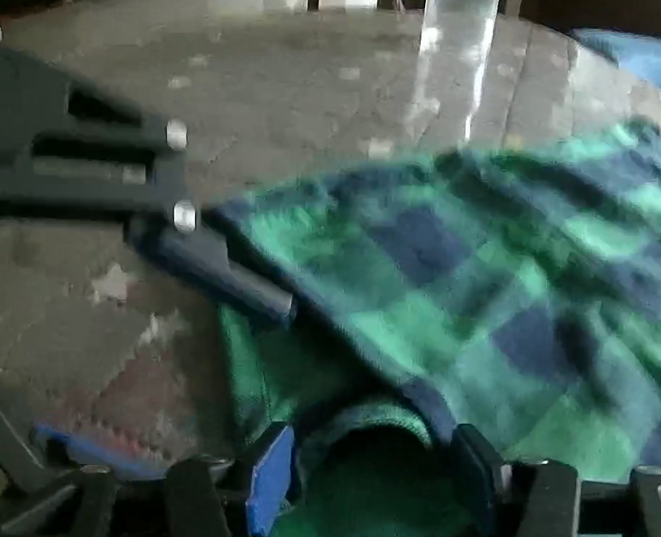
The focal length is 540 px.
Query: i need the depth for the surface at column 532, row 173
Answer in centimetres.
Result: 31.9cm.
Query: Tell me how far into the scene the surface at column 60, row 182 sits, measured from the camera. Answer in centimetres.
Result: 14.4cm from the camera.
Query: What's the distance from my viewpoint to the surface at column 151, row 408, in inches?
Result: 7.4in.
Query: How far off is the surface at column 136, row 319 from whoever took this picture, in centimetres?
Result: It's about 22.2cm away.
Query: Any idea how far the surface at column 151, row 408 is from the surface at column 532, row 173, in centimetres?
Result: My estimate is 25.8cm.
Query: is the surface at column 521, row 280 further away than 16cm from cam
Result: Yes
